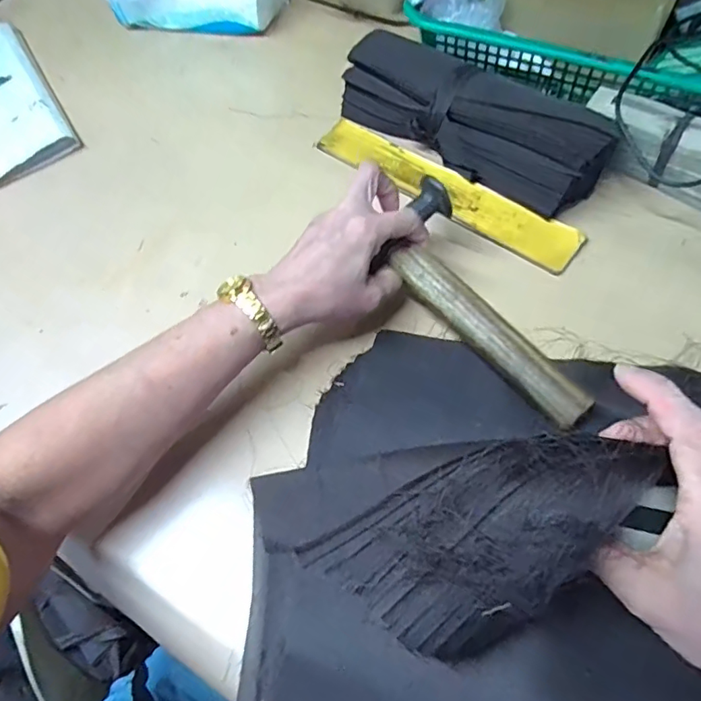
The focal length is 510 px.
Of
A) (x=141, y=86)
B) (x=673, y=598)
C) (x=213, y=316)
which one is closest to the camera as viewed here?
(x=673, y=598)

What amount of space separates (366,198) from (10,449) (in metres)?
0.284

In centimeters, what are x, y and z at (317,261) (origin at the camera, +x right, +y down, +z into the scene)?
(-2.4, -6.3, 35.9)

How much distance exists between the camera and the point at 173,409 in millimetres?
323

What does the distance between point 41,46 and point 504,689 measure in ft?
2.834

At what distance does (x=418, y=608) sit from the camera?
25.8 cm

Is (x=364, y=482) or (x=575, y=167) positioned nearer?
(x=364, y=482)

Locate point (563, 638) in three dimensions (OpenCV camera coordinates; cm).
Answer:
(11.4, 15.5, 29.1)

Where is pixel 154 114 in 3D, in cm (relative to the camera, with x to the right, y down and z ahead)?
(-22.8, -27.4, 57.1)

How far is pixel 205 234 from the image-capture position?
480 millimetres

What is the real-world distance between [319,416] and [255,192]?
25.6cm

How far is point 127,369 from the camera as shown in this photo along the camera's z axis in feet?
1.031

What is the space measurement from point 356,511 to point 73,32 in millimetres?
766

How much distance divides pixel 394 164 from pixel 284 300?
24.2cm

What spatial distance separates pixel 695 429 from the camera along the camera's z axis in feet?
0.790

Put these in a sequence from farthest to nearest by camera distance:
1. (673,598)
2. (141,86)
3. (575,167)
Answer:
(141,86), (575,167), (673,598)

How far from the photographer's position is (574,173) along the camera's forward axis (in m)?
0.429

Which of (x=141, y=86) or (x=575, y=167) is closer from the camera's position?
(x=575, y=167)

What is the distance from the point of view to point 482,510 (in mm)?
258

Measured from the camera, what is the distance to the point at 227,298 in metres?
0.347

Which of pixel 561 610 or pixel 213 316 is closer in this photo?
pixel 561 610

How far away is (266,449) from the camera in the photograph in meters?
0.386

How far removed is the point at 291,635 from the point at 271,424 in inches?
5.79
